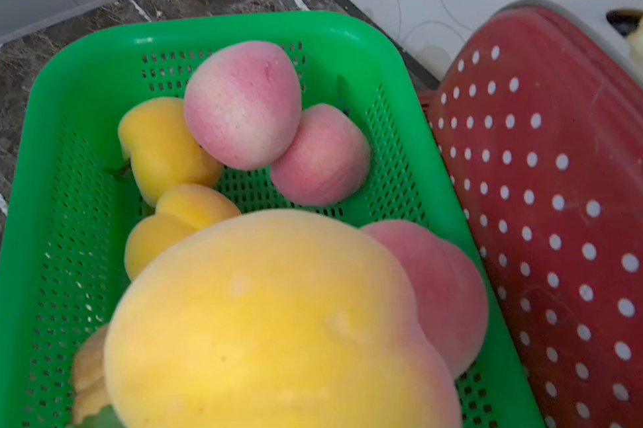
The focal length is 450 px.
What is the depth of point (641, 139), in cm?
17.3
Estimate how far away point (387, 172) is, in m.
0.34
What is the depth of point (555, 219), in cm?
20.2
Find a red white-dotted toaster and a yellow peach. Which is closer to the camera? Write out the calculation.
Red white-dotted toaster: at (622, 297), depth ≈ 17.5 cm
Yellow peach: at (278, 400), depth ≈ 7.4 cm
Comparison: 7.4 < 17.5
Closer to the camera: yellow peach
